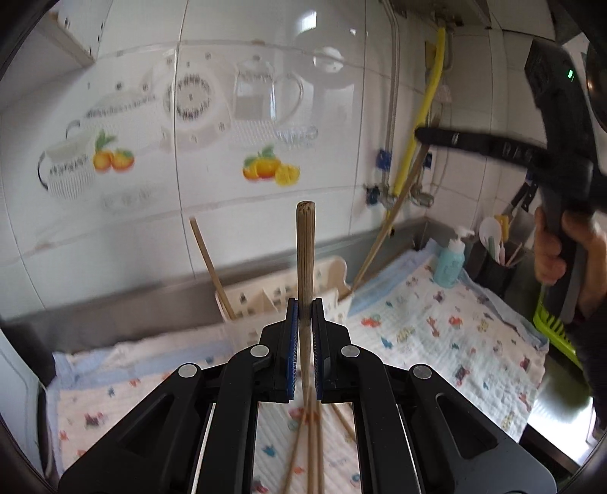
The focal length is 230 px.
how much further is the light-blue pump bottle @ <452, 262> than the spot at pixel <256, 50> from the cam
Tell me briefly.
25.8 centimeters behind.

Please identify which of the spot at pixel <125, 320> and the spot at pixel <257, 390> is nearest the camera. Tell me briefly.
The spot at pixel <257, 390>, it seems.

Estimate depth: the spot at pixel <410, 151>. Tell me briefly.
I'd say 44.8 centimeters.

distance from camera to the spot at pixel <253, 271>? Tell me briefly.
It's about 39.0 centimeters away.

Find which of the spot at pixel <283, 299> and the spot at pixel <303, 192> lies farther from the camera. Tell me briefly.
Looks like the spot at pixel <303, 192>.

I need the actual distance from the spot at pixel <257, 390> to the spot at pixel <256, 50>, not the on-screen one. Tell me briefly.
It comes to 38.2 centimeters.

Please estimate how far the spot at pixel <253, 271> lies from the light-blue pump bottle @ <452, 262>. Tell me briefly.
About 46.9 centimeters apart.

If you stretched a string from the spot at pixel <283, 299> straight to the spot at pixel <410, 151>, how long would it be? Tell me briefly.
Looks like 40.4 centimeters.

